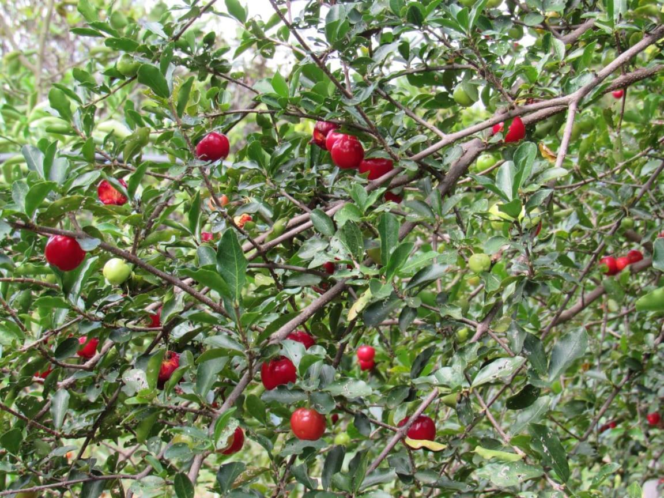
Calculate the distance from the darkened red fruit at [64, 252] to the red cherry at [421, 428]. I need it in millimeters. Just the number. Answer: 226
Calculate the distance from the yellowing leaf at [424, 444] to the green leaf at [231, 263]. I need it in millimeters. Just the number. Answer: 147
Calculate the distance from point [106, 366] to point [435, 213]. I need it in millimeters. Just the number. Answer: 222
